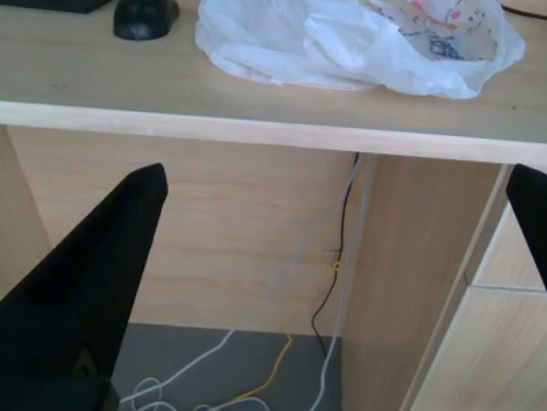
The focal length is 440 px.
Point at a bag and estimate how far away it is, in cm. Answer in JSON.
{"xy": [330, 16], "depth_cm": 28.1}
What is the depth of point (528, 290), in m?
0.392
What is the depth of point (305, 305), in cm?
108.9
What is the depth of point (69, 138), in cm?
85.3
